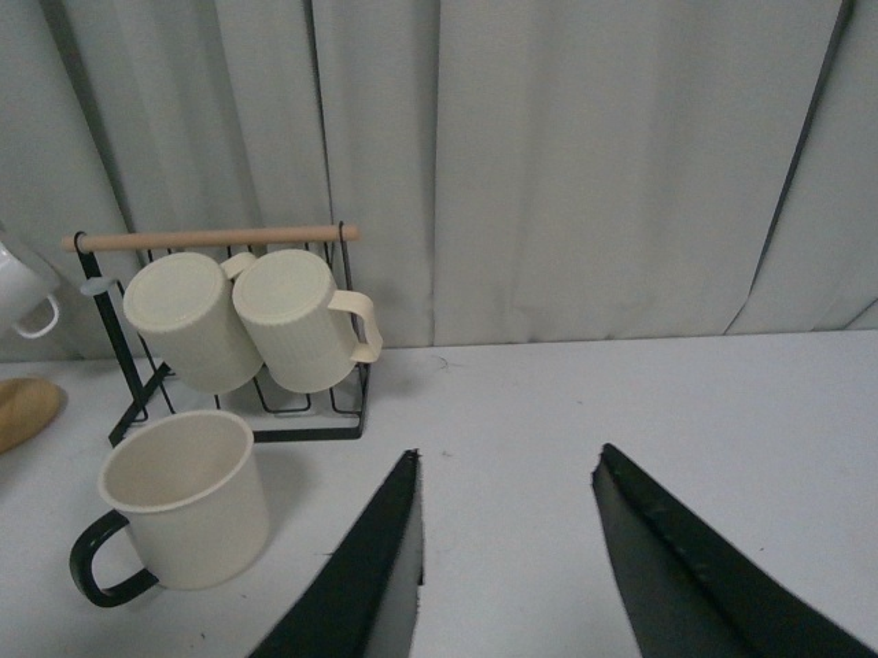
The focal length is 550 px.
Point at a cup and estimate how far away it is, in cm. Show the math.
Location: (181, 483)
Edge pixels: (146, 427), (179, 588)
Span in pixels = sqrt((179 - 146)^2 + (588 - 427)^2) = 164 px
Real span ≈ 10.9 cm
Distance = focal length * real span / span in pixels = 550 * 10.9 / 164 = 36.6 cm
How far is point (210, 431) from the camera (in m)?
0.390
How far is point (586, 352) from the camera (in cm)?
61.0
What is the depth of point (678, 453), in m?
0.472
